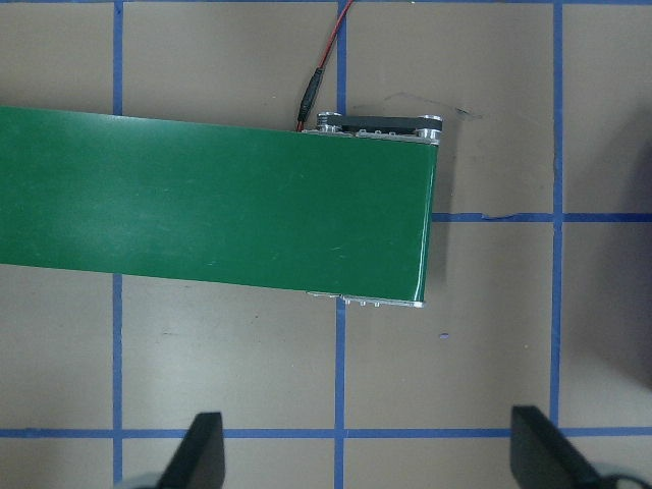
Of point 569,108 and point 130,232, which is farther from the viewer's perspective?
point 569,108

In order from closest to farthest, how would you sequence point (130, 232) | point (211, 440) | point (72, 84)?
point (211, 440) → point (130, 232) → point (72, 84)

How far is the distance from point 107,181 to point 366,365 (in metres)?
0.325

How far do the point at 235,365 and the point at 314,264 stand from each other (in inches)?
6.39

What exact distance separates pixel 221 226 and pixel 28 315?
0.257m

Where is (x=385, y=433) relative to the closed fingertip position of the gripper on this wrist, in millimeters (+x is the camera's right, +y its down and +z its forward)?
(48, 153, 363)

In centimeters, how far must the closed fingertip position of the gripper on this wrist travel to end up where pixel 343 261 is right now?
29.0

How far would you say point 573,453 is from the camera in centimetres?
11.5

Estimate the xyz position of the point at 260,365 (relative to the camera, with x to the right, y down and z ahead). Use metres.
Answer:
(-0.079, 0.136, 0.519)

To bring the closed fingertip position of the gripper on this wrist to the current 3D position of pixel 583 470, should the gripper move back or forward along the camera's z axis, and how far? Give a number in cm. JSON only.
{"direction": "back", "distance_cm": 5.0}

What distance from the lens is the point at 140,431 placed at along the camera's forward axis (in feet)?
1.703

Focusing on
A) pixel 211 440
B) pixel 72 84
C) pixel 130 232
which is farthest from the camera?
pixel 72 84

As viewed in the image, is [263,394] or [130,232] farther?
[263,394]

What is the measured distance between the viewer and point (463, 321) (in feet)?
1.711

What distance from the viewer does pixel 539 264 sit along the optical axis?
521 millimetres

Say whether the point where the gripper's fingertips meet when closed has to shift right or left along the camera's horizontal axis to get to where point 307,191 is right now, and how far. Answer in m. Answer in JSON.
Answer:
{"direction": "left", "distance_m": 0.035}

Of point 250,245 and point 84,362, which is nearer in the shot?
point 250,245

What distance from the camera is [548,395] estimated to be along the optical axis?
1.722ft

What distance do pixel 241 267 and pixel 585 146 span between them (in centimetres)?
39.4

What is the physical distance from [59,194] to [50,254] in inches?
2.26

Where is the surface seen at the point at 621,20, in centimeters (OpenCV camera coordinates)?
(32.0, -24.4, 51.6)

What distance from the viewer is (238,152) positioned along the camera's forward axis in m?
0.445

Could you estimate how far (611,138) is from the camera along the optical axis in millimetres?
519

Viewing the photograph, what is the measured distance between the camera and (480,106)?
0.516 metres

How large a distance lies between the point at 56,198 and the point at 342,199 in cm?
27.1

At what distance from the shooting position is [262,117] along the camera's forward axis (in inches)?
20.19

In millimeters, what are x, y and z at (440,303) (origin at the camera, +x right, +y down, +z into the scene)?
(120, 68, 521)
